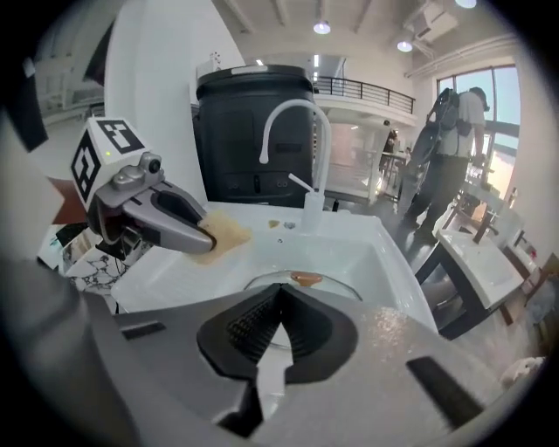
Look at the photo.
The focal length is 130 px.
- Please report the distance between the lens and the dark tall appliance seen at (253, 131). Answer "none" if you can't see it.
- 18.3 in
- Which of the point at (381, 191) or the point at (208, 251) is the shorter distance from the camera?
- The point at (208, 251)
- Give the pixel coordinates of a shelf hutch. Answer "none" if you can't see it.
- none
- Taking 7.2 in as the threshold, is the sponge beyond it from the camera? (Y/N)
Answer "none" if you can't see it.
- N
